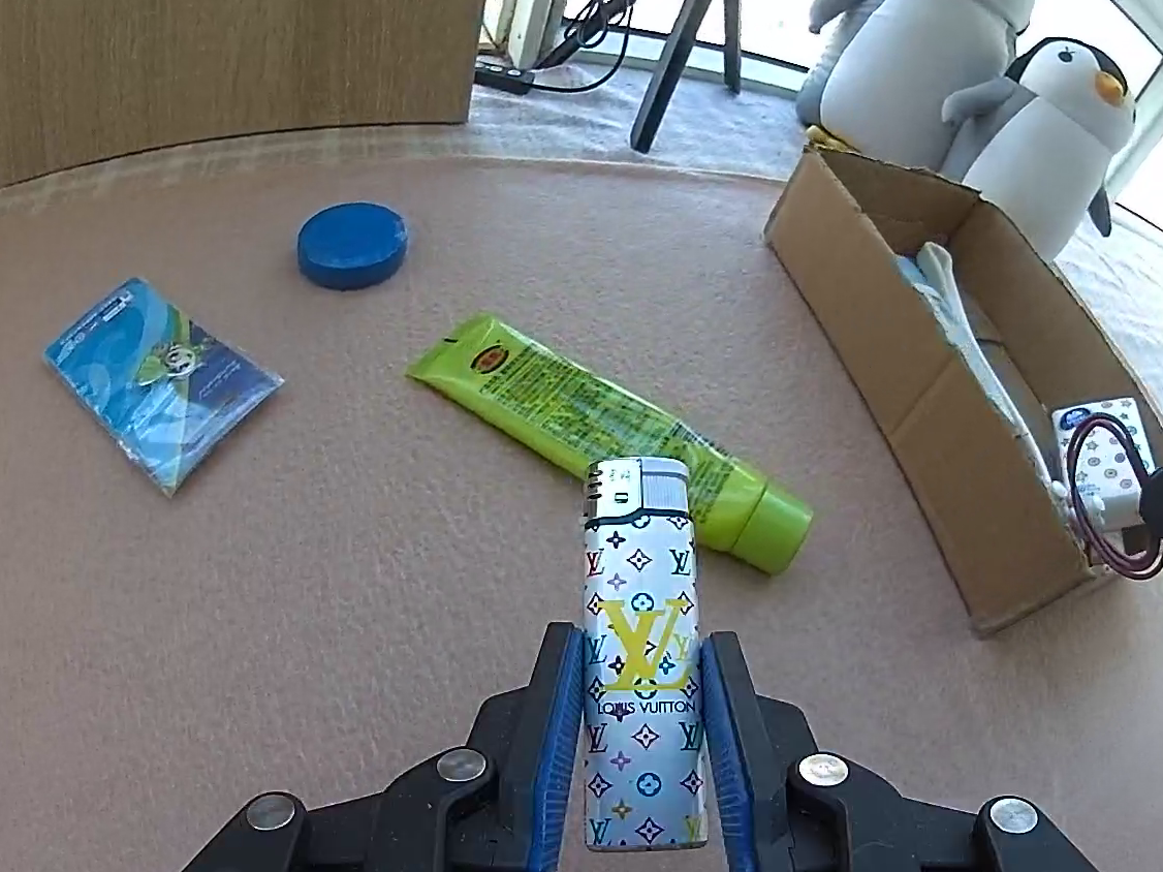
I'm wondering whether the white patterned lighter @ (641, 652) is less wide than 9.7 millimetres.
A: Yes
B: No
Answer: B
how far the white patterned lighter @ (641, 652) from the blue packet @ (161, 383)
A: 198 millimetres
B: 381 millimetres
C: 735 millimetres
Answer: A
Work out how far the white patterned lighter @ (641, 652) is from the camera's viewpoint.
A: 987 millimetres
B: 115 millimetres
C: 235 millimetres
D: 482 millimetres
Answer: B
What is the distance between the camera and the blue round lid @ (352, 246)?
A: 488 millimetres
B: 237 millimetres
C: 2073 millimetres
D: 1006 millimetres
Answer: B
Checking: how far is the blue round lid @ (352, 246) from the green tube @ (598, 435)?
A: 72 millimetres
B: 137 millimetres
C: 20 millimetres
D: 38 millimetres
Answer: B
